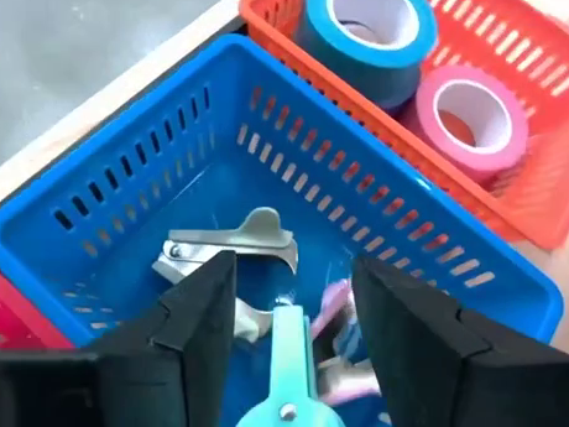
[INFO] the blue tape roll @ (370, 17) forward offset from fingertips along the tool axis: 11.3 cm
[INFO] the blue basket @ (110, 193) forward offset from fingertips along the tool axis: 4.3 cm
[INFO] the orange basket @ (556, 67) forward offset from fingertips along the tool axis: 11.9 cm
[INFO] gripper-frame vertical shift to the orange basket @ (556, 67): up: 5.4 cm
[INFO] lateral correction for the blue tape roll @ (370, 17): right
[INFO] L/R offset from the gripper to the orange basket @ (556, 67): right: 14.0 cm
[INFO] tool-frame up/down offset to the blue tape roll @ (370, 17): up: 7.6 cm
